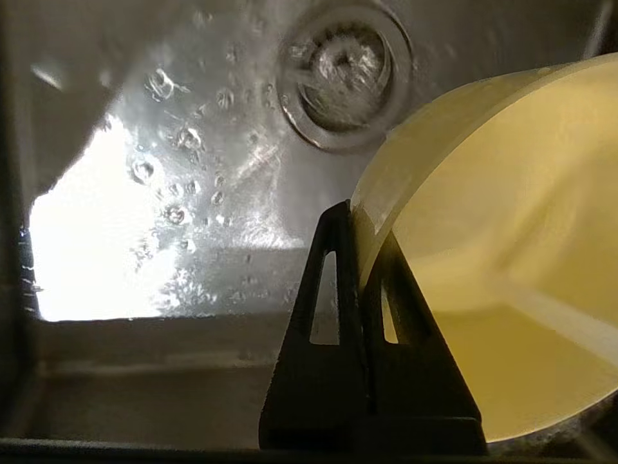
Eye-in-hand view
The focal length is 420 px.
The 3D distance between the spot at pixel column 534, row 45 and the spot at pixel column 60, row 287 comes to 17.5in.
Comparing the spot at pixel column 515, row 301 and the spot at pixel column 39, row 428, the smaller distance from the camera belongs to the spot at pixel column 515, row 301.
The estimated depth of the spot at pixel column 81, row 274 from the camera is 13.0in.
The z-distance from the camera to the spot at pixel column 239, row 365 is 15.6in.
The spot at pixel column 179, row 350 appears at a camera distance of 14.7in.
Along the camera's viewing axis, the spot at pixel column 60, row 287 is 13.0in out.
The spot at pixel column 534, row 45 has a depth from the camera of 14.1in.
